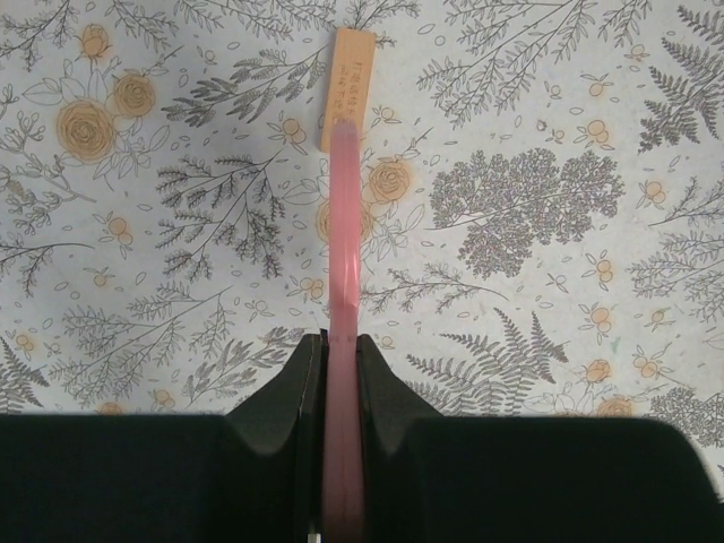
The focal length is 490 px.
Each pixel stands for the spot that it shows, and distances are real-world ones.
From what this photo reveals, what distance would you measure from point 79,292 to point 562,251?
13.62 inches

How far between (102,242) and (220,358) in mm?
116

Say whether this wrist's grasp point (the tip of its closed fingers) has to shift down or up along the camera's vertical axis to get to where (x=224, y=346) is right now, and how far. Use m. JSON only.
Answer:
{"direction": "down", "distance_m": 0.035}

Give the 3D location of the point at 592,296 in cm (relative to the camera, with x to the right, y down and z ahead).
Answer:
(16.6, 1.8, 35.5)

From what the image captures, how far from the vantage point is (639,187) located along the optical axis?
33.7cm

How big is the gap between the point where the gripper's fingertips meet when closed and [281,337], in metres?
0.21

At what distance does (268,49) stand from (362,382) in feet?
0.89

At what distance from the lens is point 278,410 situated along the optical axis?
0.278 feet

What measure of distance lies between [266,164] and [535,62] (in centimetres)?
18.7

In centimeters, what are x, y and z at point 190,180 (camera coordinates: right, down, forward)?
(-11.6, -6.2, 32.7)

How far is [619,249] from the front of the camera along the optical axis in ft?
1.14

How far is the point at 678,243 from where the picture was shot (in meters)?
0.35

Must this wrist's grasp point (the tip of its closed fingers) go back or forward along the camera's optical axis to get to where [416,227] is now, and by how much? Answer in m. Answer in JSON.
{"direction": "forward", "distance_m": 0.190}

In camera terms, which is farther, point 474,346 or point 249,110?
point 474,346

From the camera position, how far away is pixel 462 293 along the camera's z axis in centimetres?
35.1

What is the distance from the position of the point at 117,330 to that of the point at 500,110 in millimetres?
310

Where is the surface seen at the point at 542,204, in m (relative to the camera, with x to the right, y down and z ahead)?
(0.124, -0.046, 0.338)

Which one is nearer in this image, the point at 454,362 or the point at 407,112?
the point at 407,112

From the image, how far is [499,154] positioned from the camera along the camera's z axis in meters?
0.33

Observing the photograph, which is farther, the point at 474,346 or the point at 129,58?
the point at 474,346

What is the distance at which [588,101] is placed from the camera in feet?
1.06

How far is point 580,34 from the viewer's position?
31.3 centimetres

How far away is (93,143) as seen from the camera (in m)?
0.32

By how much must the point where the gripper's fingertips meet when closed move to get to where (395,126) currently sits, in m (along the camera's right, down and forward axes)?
(0.028, -0.116, 0.174)

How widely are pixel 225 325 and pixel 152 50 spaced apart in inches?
7.45
